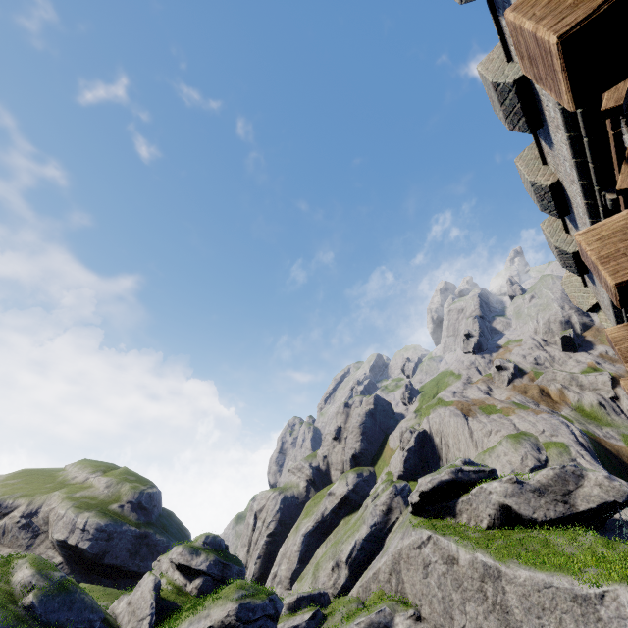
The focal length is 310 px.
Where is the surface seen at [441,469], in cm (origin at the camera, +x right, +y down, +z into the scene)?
(1427, 1746, 3525)

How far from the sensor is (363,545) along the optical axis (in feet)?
134

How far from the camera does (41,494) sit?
168 ft

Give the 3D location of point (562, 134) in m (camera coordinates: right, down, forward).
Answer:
(4.93, -3.55, 6.22)

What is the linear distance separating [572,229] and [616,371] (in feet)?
250

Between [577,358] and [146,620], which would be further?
[577,358]

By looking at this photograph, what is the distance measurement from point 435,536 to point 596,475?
1725 centimetres

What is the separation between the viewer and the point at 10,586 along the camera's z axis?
24938 mm

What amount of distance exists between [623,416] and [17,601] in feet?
266

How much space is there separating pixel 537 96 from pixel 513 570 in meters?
29.8

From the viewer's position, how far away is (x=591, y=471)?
1227 inches

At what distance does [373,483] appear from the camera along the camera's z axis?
215 ft

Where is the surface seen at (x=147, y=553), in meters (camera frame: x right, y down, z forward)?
(-24.66, 35.58, 46.56)

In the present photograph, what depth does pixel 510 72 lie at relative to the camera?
263 inches

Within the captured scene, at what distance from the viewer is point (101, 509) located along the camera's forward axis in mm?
47500

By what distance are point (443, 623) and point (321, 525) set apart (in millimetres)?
36884

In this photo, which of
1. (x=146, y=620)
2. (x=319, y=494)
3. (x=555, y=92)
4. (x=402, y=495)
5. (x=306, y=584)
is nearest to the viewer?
(x=555, y=92)

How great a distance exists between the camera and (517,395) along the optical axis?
63.5 m

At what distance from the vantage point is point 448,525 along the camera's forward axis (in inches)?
1224

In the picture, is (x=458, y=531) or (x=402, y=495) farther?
(x=402, y=495)

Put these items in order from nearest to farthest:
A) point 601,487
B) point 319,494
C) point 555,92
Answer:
point 555,92 < point 601,487 < point 319,494

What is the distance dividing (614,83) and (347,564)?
1949 inches
